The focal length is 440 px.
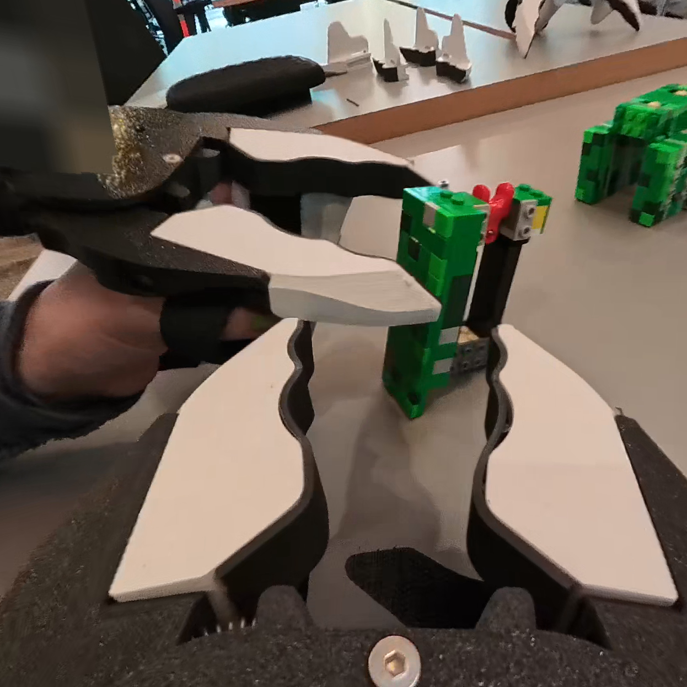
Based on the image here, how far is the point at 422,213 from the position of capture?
0.165 m

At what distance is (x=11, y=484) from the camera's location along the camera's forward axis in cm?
24.2

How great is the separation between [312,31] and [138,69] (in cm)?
53.0

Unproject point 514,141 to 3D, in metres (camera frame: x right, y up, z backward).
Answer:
(0.173, 0.202, -0.428)

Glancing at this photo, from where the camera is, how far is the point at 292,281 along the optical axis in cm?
13.7

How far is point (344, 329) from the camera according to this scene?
27.2cm

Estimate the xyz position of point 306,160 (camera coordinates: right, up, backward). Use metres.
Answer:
(-0.013, 0.076, -0.188)

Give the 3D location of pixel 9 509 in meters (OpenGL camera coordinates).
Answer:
(-0.154, -0.078, -0.230)

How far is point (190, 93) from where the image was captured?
1.759 feet

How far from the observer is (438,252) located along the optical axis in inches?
6.35

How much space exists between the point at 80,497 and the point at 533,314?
9.74 inches

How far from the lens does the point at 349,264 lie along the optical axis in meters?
0.143

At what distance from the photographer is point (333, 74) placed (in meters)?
0.651

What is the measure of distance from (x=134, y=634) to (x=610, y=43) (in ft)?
2.256

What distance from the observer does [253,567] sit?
66 millimetres

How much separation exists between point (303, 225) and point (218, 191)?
4.0 cm

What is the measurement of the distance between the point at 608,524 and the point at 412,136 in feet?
1.643
